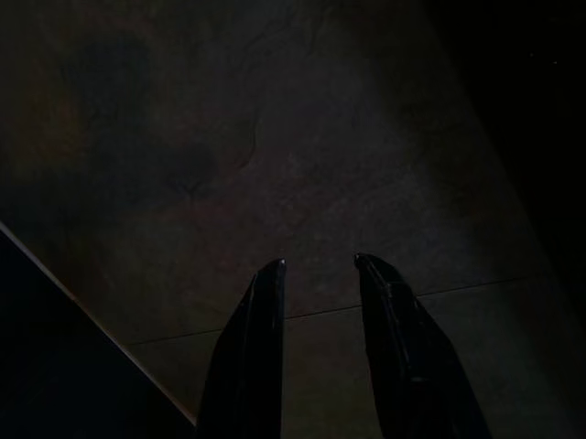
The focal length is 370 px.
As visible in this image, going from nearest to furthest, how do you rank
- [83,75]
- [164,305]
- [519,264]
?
[519,264]
[83,75]
[164,305]

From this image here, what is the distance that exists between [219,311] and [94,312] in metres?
0.199

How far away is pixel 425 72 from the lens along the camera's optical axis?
20.8cm

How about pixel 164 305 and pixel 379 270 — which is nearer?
pixel 379 270

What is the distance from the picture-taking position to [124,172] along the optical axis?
33.6cm

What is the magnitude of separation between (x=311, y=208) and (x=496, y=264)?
0.128 m

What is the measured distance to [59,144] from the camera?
13.96 inches

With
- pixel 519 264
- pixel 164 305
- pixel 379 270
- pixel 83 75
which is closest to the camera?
pixel 379 270

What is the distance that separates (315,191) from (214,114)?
9.6cm

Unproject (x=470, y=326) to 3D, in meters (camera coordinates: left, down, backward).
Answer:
(-0.127, 0.080, -0.266)

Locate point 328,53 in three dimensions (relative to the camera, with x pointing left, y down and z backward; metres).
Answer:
(-0.021, -0.100, -0.230)

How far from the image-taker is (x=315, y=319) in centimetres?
31.1

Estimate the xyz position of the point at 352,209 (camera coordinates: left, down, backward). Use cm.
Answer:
(-4.1, -0.3, -26.3)

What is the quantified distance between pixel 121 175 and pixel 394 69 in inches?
9.99

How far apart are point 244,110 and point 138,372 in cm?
40.1

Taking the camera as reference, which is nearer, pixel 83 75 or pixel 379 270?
pixel 379 270

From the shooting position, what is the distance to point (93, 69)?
30.7 cm

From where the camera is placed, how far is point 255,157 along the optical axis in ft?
0.919

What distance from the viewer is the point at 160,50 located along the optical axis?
0.278m

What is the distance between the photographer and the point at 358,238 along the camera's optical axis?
269mm

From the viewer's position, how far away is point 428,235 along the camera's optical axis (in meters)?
0.247

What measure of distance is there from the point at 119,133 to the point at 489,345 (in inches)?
13.41
